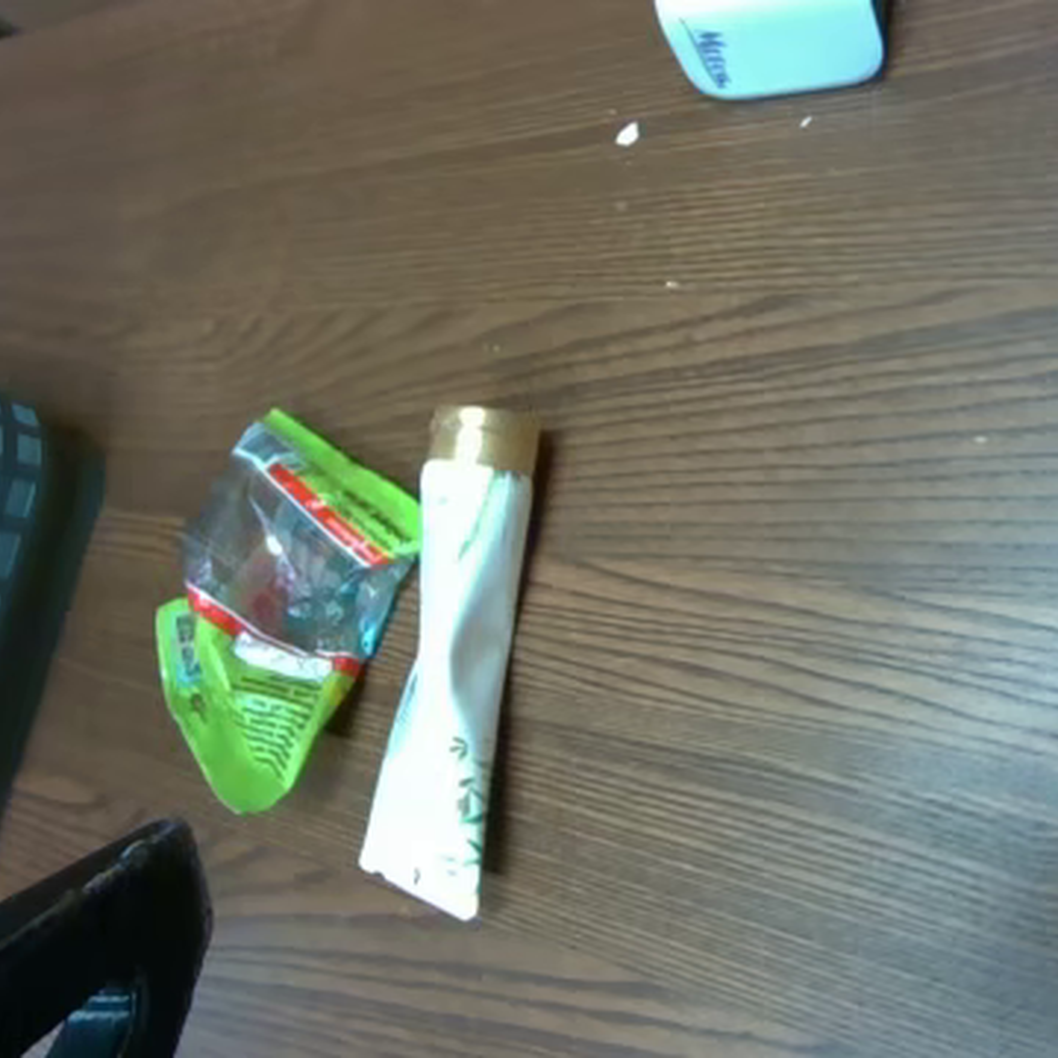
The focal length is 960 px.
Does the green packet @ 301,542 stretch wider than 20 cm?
No
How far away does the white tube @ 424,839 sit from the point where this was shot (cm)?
About 40.2 cm
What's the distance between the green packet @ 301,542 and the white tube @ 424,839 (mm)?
About 156 mm
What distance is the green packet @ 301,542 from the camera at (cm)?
About 45.9 cm
